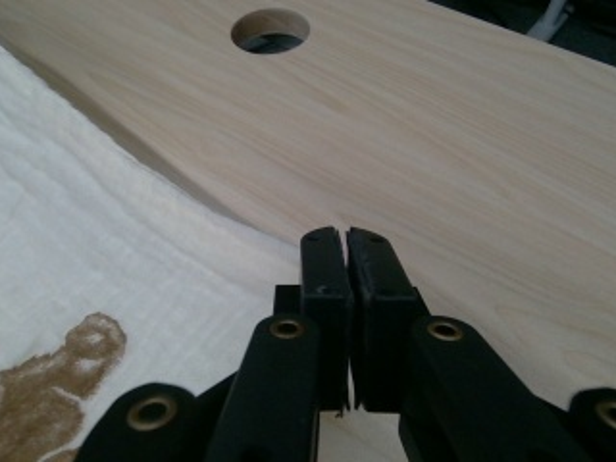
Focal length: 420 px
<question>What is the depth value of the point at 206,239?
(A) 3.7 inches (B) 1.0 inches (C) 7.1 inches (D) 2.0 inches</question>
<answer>(C) 7.1 inches</answer>
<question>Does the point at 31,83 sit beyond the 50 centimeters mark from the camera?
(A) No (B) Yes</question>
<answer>(A) No</answer>
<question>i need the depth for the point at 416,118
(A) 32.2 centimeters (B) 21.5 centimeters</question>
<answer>(B) 21.5 centimeters</answer>
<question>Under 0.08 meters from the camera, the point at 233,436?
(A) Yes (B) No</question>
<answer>(A) Yes</answer>
